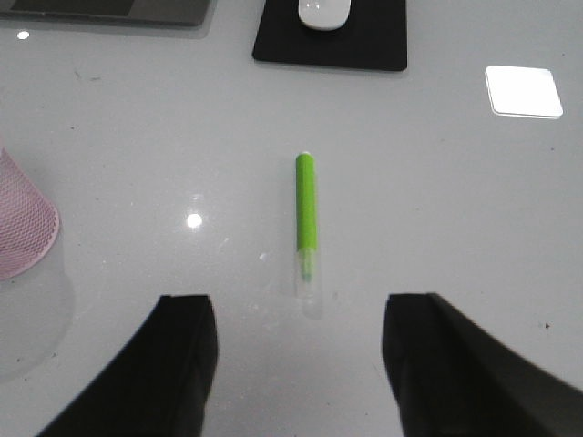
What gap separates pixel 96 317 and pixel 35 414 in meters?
0.07

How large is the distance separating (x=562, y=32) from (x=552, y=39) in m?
0.02

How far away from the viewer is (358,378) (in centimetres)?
30.5

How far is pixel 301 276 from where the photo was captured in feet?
1.13

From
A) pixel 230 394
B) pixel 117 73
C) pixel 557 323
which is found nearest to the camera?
pixel 230 394

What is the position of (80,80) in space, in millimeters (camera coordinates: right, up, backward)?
(-213, 130, -462)

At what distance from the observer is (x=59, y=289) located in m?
0.34

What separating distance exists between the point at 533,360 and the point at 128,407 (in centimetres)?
31.4

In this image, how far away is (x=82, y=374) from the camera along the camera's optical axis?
0.31 m

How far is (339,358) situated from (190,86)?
30.2 centimetres

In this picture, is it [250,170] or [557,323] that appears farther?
[250,170]

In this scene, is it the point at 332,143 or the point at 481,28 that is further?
the point at 481,28

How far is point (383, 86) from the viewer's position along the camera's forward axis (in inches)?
18.04

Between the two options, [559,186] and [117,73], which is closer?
[559,186]

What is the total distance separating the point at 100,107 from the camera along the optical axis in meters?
0.44

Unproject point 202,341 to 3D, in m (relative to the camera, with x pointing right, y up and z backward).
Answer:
(-0.019, -0.029, -0.098)

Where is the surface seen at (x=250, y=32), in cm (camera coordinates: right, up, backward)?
(-4.2, 19.8, -50.7)

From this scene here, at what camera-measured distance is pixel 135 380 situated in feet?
0.27

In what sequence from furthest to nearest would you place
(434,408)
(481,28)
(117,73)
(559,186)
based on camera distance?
(481,28) > (117,73) > (559,186) > (434,408)

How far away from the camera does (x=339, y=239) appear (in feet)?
1.19

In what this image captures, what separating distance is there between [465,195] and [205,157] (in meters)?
0.23

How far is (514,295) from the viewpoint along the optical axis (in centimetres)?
33.6
